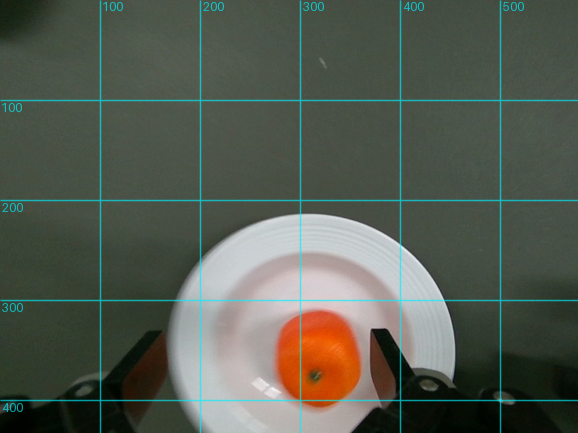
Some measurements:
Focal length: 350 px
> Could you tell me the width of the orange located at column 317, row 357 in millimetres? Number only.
63
